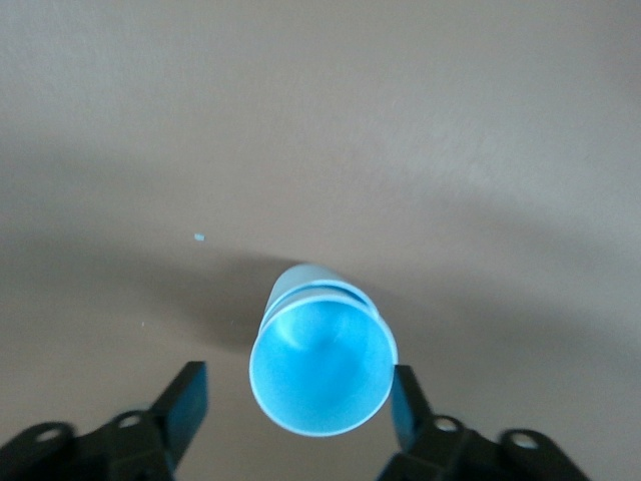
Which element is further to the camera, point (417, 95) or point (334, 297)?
point (417, 95)

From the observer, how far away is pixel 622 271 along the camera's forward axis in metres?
0.349

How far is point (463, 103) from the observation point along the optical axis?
299 mm

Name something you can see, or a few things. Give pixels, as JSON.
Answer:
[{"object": "inner cup", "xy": [321, 376]}]

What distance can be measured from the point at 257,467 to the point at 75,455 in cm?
27.1

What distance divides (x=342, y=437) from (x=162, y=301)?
19.4cm

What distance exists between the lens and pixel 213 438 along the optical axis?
32.5 centimetres

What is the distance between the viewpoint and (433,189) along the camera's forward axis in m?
0.309

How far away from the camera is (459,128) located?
0.302m

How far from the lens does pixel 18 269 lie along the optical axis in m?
0.276

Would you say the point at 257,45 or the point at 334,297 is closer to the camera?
the point at 334,297

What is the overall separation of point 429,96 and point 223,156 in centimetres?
16.1

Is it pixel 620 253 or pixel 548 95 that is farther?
pixel 620 253

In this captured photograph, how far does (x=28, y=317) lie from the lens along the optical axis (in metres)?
0.284

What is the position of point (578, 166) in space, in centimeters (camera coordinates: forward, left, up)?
(32.3, -21.4, 6.5)

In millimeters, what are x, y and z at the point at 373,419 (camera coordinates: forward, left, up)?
(342, -44, -154)

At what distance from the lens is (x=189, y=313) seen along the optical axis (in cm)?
30.1

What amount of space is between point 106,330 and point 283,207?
16.4 centimetres
